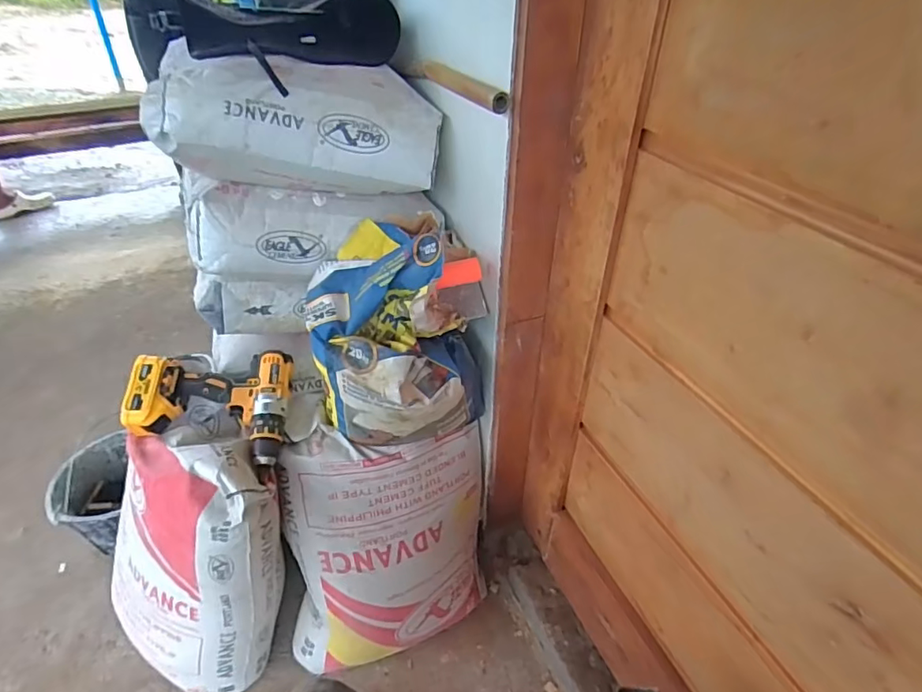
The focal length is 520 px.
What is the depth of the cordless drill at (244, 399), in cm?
82.6
